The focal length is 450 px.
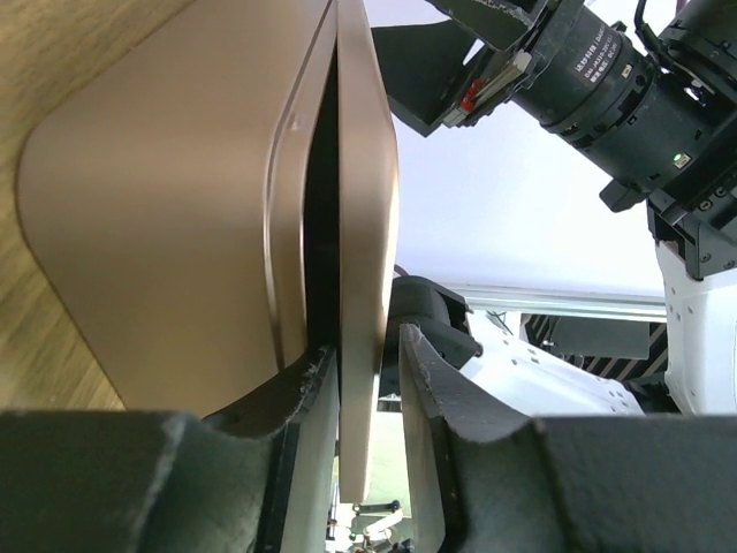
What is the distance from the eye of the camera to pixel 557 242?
71.1cm

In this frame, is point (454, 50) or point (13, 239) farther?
point (454, 50)

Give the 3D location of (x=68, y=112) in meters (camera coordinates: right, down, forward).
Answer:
(-0.069, -0.038, 0.101)

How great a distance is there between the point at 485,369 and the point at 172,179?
0.289 m

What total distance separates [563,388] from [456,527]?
34.2 centimetres

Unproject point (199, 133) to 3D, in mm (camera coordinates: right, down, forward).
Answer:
(-38, -33, 99)

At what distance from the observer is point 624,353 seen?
0.929m

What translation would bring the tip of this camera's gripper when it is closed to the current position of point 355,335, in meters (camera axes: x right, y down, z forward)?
(-0.003, -0.003, -0.028)

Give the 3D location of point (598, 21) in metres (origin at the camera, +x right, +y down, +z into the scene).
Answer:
(0.116, -0.133, 0.230)

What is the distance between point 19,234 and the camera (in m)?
0.094

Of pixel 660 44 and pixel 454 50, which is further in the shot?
pixel 454 50

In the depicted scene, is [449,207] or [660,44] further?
[449,207]

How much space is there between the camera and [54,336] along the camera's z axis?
107 mm

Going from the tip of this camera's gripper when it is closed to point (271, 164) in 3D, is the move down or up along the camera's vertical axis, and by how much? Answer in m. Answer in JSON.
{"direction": "up", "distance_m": 0.043}

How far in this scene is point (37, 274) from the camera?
100 millimetres

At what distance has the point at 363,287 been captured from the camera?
0.365 feet

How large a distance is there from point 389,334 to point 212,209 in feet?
0.786

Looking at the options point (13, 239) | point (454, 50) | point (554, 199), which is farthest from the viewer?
point (554, 199)

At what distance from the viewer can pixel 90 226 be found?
0.096 meters

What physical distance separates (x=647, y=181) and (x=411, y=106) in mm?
149

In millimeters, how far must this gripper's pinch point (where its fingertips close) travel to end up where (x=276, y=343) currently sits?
37

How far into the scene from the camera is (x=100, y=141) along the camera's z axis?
3.77 inches

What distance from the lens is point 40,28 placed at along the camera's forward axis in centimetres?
9.6

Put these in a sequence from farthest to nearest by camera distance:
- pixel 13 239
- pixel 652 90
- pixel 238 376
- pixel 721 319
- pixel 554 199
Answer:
1. pixel 554 199
2. pixel 721 319
3. pixel 652 90
4. pixel 238 376
5. pixel 13 239

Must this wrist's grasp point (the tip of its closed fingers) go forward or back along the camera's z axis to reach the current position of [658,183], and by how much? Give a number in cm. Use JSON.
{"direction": "forward", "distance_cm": 11.1}

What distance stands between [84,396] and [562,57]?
0.828 feet

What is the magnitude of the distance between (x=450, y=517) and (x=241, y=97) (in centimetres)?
10.1
